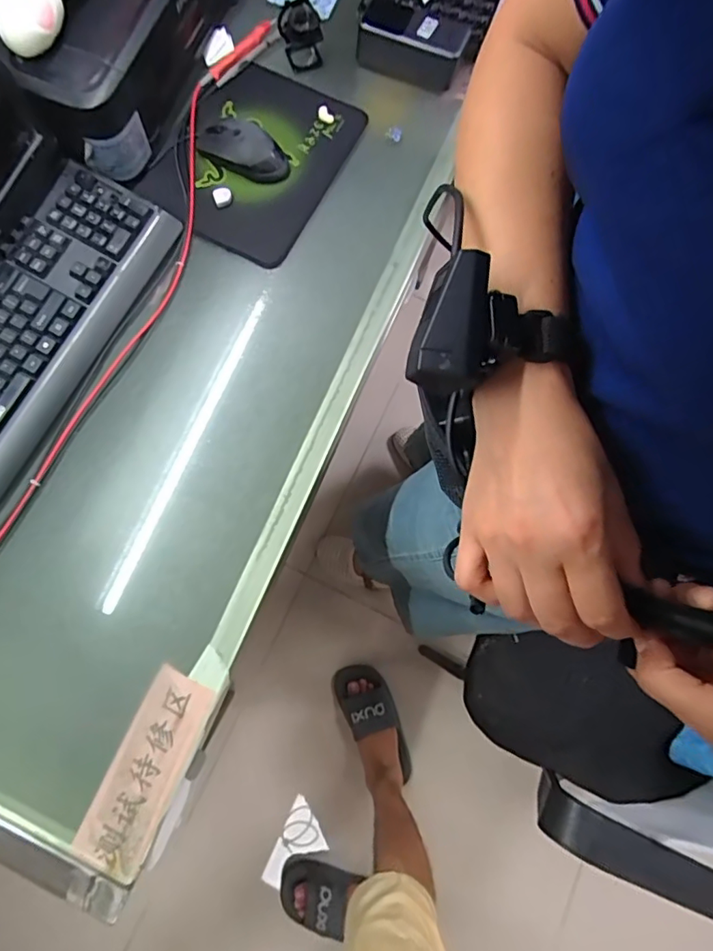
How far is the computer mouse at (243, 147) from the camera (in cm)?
61.9
